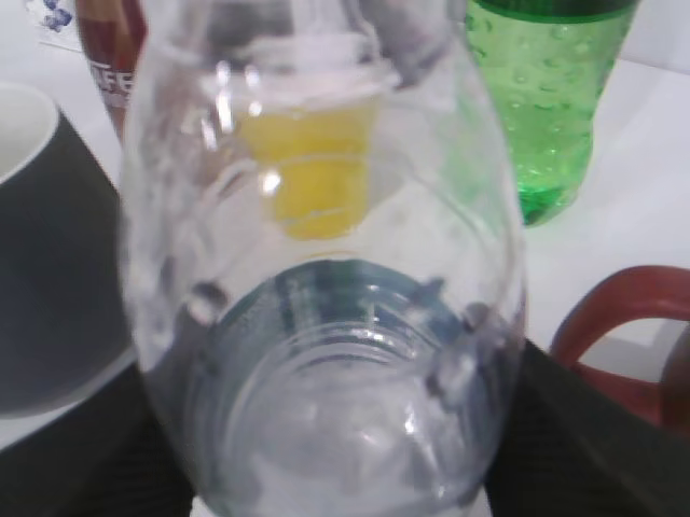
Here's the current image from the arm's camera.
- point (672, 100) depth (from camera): 12 inches
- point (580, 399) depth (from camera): 3 inches
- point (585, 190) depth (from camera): 11 inches
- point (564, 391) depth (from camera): 3 inches
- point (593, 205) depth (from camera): 10 inches
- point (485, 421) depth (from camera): 4 inches
